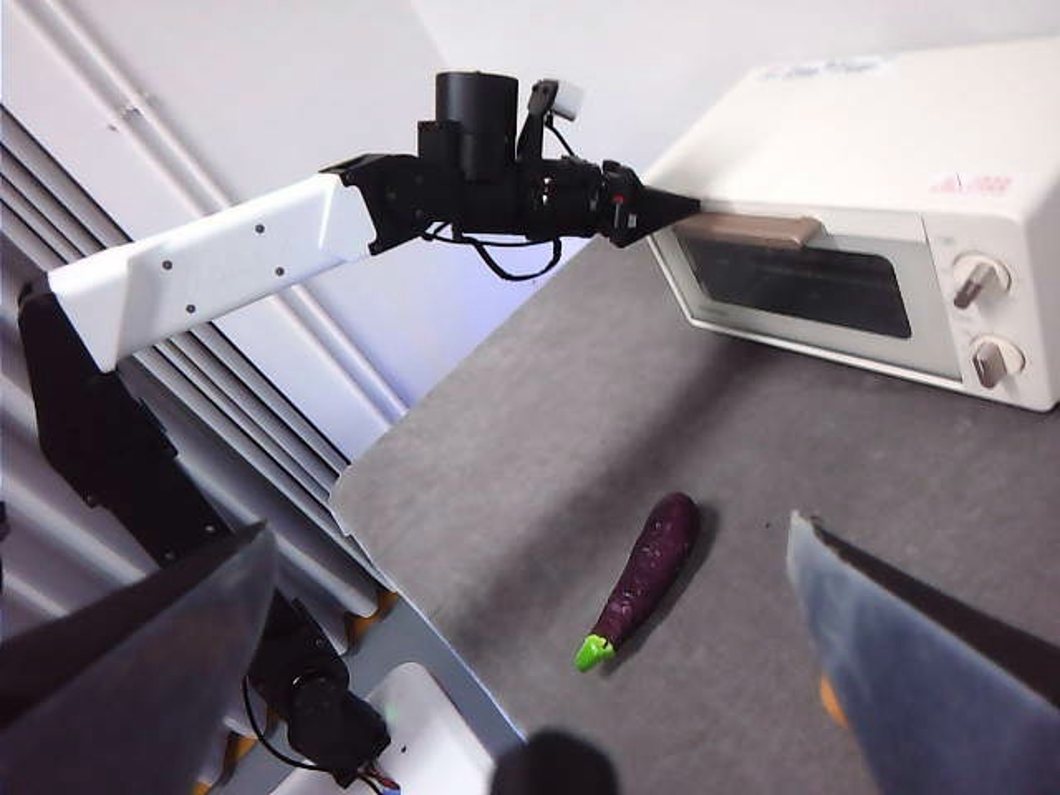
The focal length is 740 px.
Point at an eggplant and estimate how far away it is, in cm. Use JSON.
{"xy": [668, 537], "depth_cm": 61.5}
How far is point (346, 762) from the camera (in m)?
0.623
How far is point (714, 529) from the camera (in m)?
0.643
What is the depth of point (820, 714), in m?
0.497
